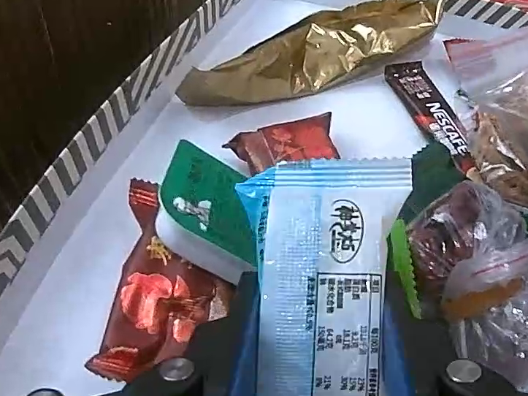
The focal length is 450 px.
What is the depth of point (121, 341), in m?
0.121
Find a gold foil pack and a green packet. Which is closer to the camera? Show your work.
Gold foil pack: pixel (316, 49), depth ≈ 23.9 cm
Green packet: pixel (206, 202), depth ≈ 13.6 cm
Comparison: 13.6 < 23.9
Closer to the camera: green packet
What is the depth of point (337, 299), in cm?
10.3
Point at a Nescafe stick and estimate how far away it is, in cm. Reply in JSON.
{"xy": [432, 115], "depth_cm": 22.8}
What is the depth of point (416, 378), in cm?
7.7
